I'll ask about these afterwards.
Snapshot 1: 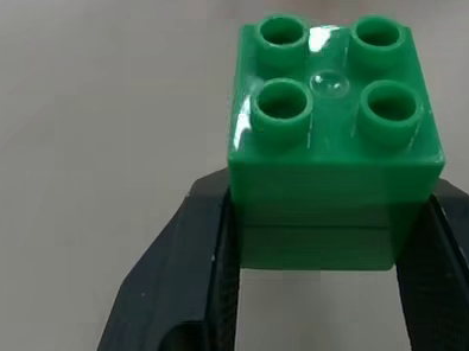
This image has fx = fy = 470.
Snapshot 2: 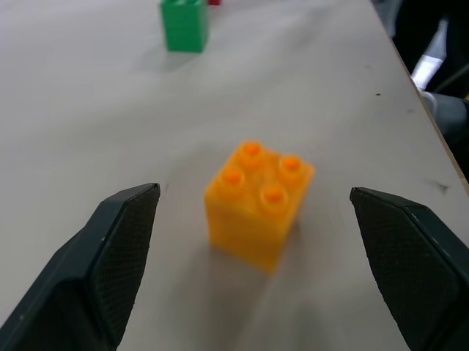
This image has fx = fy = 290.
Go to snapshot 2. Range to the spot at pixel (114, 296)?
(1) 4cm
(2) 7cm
2
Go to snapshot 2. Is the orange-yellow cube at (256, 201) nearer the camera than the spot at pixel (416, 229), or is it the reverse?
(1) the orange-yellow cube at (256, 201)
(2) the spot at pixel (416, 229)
2
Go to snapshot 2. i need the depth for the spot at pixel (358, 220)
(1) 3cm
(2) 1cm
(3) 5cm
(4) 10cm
4
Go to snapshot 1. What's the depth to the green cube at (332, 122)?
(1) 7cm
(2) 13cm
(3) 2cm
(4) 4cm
1
